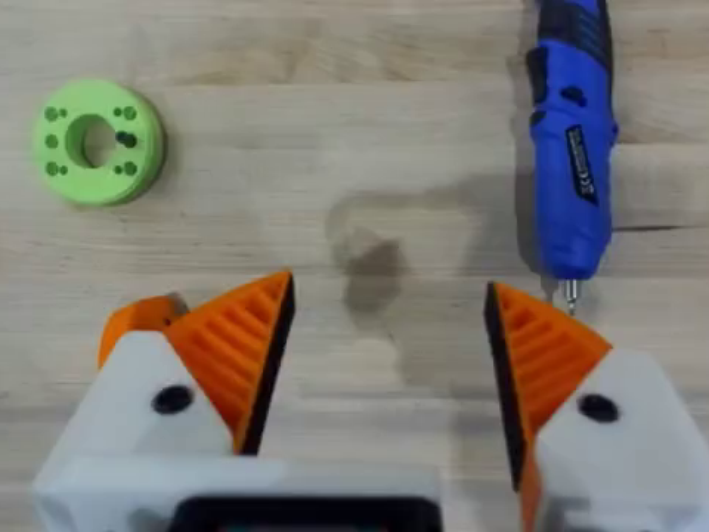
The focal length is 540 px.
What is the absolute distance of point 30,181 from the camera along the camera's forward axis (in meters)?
0.41

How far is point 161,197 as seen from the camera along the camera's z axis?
0.40 m

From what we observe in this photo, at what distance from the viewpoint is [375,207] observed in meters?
0.39

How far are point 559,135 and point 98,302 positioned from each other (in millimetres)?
347

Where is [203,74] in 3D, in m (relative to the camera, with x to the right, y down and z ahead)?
(-0.110, -0.139, 0.394)

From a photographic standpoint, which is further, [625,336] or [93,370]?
[93,370]

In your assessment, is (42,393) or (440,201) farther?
(42,393)

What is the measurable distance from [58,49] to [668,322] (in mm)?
483

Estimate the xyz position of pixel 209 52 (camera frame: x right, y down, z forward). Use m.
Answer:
(-0.105, -0.155, 0.393)

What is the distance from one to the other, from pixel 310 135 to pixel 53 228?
0.676 ft

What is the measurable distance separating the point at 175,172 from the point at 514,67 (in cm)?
25.5

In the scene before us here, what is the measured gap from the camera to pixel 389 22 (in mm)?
379

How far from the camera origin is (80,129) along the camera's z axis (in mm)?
394

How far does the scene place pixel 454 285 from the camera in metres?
0.39

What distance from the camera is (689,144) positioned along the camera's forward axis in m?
0.36

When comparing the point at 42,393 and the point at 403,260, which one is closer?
the point at 403,260

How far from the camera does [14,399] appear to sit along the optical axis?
1.389 ft

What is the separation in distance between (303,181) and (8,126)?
0.23 meters

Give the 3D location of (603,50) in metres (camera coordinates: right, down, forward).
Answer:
(0.157, -0.136, 0.334)

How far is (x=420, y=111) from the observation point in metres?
0.38
